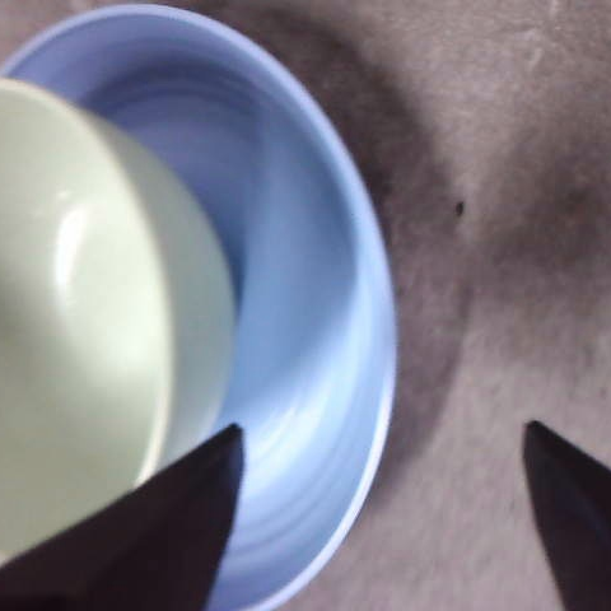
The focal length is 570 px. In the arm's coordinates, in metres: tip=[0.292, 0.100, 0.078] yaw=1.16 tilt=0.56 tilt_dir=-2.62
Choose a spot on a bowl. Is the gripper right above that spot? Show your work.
Bowl: pixel (68, 320)
Spot straight below the gripper: (465, 396)
Offset right in the picture ≈ -0.155 m
Offset up in the picture ≈ 0.017 m
Picture right, in the arm's axes = (cos(yaw), sin(yaw)) = (cos(1.16), sin(1.16)) = (0.399, 0.917)
Picture up, in the arm's axes = (-sin(yaw), cos(yaw)) = (-0.917, 0.399)
Move = offset right × picture right + offset up × picture up = -0.155 × (0.399, 0.917) + 0.017 × (-0.917, 0.399) = (-0.077, -0.135) m
Goal = tip + move = (0.292, 0.100) + (-0.077, -0.135) = (0.215, -0.035) m
Length of the move = √((-0.077)² + (-0.135)²) = 0.155 m
Lined up (within 0.02 m)? 0.155 ≥ 0.02, so no
